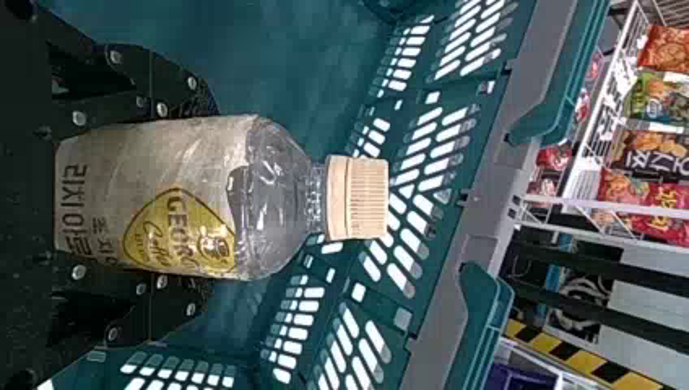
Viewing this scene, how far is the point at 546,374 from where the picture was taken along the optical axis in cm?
143.1

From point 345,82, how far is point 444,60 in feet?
0.434

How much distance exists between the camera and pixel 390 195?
287 millimetres

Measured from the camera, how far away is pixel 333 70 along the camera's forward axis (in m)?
0.393

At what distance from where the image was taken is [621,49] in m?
1.027

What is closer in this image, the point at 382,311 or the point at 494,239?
the point at 494,239

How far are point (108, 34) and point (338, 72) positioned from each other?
0.216 m

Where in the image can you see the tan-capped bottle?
(202,197)

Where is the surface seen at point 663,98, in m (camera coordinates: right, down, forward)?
(0.915, -0.277, 1.020)

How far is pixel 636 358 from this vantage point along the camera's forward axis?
1471mm

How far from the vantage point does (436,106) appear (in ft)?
0.934

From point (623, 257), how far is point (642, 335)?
64.5cm

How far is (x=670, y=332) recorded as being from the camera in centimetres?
104.2

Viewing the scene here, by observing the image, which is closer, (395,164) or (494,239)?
(494,239)

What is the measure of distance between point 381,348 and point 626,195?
1.086 metres

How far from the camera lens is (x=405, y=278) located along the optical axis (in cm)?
23.9

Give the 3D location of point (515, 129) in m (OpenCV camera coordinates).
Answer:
(0.099, -0.038, 0.209)

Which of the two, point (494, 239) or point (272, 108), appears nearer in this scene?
point (494, 239)
